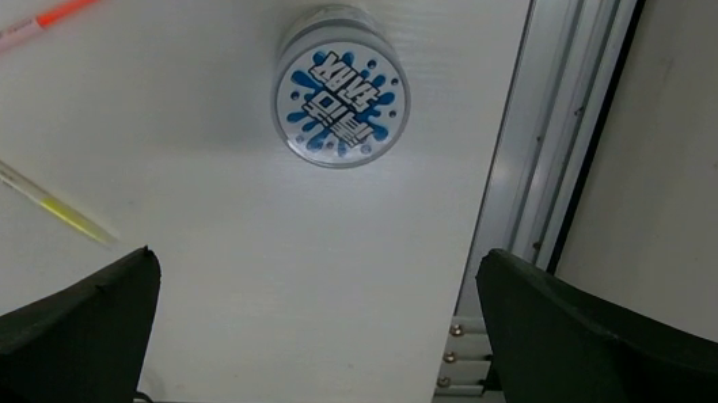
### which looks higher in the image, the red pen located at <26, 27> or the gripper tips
The red pen located at <26, 27>

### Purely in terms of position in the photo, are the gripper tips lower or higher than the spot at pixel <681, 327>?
Higher

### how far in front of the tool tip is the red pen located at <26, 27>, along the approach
17.1 cm

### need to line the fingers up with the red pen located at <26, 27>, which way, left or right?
Left

